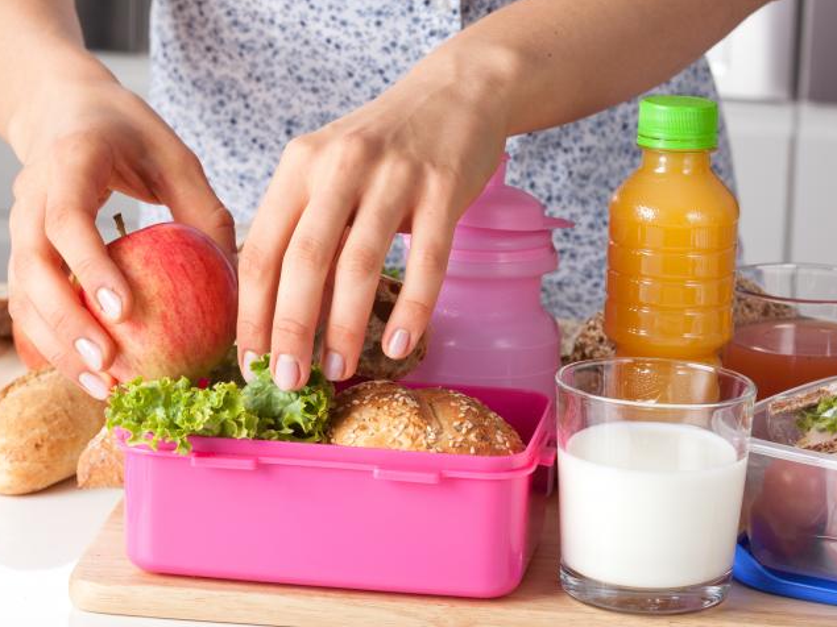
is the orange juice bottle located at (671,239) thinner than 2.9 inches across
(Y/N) Y
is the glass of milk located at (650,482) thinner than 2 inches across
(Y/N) N
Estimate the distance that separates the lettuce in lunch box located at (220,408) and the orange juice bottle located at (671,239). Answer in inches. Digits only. 8.7
